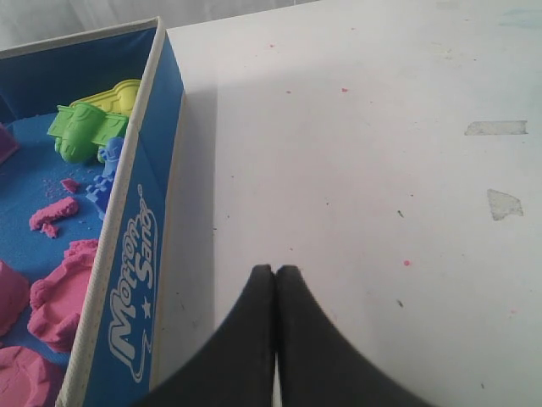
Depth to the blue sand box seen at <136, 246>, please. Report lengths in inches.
11.2 inches from the camera.
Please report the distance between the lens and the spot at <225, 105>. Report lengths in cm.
Roughly 47.2 centimetres from the viewpoint.
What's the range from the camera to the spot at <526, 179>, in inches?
Somewhere near 12.9 inches.
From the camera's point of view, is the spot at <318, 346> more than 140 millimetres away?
no
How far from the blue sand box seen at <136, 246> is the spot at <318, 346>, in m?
Roughly 0.232 metres.
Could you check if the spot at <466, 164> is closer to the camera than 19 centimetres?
no
